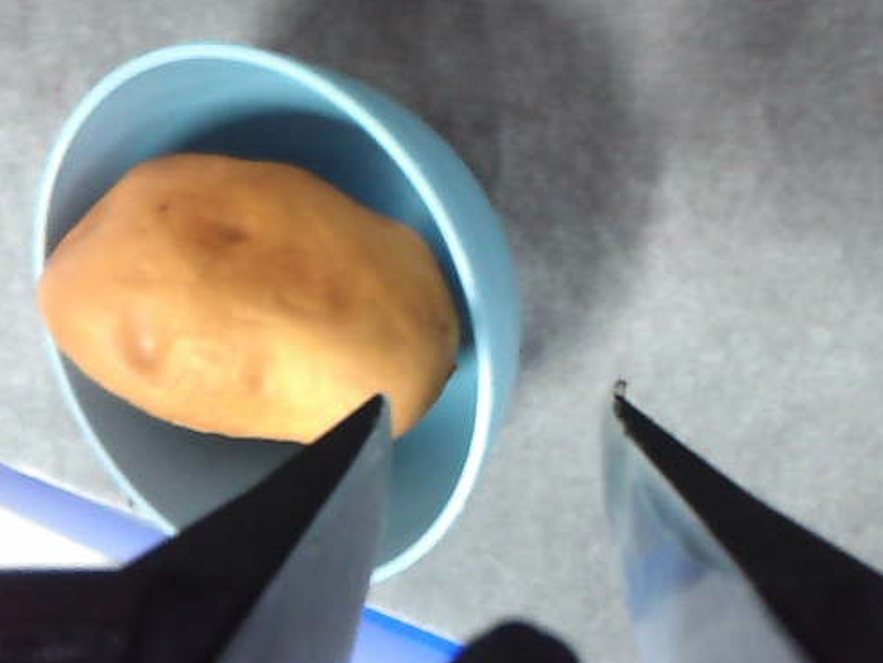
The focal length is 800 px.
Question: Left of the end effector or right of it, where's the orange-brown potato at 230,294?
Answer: Left

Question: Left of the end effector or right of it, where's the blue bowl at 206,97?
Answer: Left

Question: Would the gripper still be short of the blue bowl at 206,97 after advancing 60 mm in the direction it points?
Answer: Yes

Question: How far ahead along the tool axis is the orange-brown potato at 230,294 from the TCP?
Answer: About 34 mm

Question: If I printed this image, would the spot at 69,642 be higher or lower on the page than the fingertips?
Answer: Lower

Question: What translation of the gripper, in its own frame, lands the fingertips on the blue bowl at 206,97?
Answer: Left by 69 mm, up by 39 mm, forward by 73 mm

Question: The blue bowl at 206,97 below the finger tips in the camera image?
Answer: No

